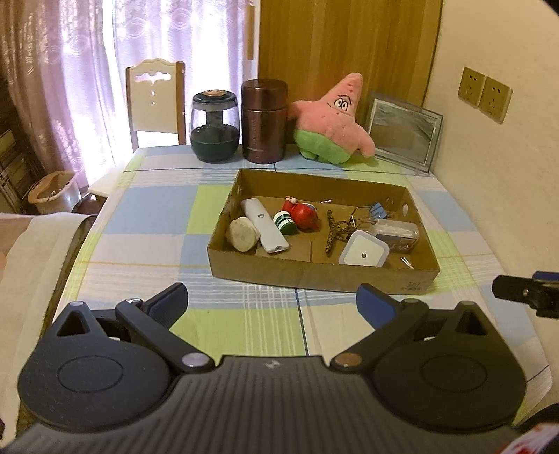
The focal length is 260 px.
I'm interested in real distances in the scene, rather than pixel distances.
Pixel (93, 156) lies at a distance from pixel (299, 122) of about 1.57 m.
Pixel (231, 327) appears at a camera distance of 0.32 m.
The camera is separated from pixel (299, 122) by 0.60 m.
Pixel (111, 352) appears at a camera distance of 0.05 m.
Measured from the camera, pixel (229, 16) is 1.05 m away.
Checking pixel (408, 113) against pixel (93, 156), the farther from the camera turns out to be pixel (93, 156).
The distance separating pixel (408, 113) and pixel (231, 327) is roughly 0.66 m.
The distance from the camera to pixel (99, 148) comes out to 1.42 m.
